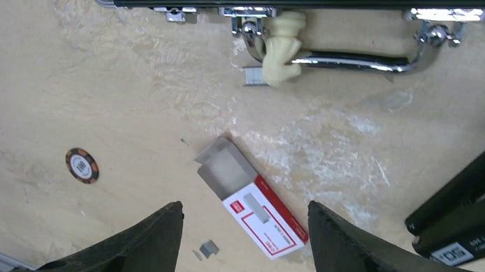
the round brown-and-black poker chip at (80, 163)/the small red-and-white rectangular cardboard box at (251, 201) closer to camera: small red-and-white rectangular cardboard box
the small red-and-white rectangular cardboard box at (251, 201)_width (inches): 1.6
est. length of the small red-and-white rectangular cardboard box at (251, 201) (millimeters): 109
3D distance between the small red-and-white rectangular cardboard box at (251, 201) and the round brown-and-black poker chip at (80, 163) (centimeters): 18.8
